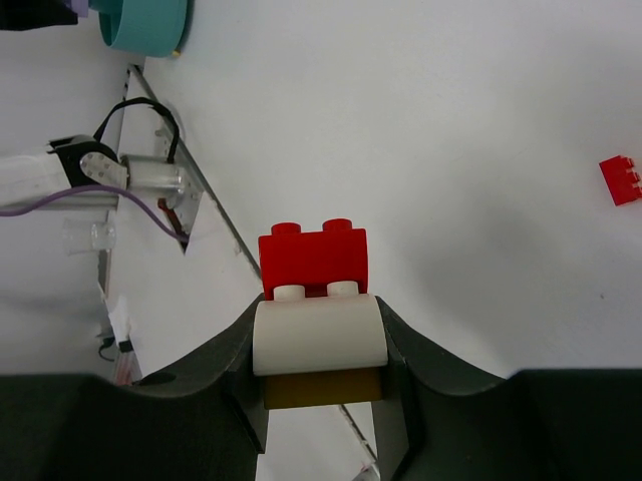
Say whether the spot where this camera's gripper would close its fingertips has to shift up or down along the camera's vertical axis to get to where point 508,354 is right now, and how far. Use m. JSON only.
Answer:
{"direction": "down", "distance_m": 0.049}

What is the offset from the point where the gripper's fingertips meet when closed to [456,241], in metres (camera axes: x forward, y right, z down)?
(0.127, 0.093, -0.025)

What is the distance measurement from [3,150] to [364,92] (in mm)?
845

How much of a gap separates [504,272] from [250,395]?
0.688 ft

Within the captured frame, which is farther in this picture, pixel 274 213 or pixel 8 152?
pixel 8 152

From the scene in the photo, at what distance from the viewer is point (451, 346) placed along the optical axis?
28.4cm

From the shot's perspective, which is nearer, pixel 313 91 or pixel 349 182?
pixel 349 182

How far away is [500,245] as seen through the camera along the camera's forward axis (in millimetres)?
253

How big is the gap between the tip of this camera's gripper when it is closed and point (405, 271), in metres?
0.173

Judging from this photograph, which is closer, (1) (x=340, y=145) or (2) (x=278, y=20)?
(1) (x=340, y=145)

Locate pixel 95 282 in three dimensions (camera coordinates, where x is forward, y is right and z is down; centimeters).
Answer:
(117.0, -69.5, 11.0)

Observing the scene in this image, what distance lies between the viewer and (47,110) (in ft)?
2.598

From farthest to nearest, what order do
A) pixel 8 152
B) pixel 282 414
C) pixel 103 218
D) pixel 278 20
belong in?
pixel 103 218
pixel 8 152
pixel 282 414
pixel 278 20

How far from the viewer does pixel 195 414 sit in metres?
0.052

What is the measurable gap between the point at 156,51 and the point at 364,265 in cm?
61.2

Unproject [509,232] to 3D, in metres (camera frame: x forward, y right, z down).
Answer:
(0.249, 0.114, -0.008)

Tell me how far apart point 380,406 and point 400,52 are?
0.275 m

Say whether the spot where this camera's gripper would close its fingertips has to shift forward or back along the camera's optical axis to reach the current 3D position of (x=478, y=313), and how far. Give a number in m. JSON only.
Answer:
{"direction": "forward", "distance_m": 0.118}

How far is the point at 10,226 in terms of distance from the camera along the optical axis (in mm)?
920

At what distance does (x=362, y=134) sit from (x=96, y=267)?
1073mm

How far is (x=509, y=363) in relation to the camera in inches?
9.97

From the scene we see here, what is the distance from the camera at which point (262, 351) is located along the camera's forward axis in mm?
101

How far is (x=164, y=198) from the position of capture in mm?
632

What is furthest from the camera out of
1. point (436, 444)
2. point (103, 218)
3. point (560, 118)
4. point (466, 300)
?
point (103, 218)

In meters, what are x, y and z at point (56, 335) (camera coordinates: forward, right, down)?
(1.210, -0.842, 0.279)

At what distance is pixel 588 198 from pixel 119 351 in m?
0.963

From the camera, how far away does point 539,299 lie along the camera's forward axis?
237mm
